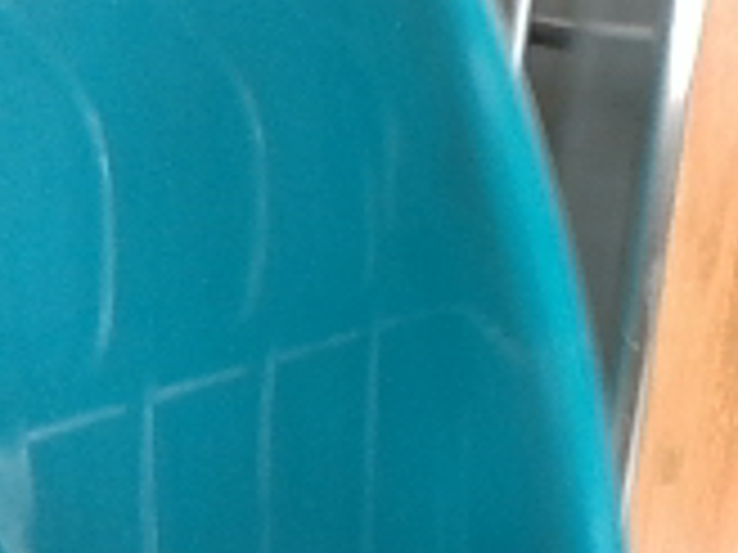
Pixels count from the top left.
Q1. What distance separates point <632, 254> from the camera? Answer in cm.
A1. 20.5 centimeters.

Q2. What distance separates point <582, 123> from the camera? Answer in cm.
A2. 22.1 centimeters.

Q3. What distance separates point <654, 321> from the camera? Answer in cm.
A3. 20.7 centimeters.

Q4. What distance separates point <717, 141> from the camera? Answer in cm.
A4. 36.1 centimeters.

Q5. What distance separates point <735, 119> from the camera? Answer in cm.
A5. 36.2 centimeters.

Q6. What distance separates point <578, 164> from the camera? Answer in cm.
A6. 22.2 centimeters.

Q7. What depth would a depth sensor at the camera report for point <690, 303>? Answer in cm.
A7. 37.1 centimeters.

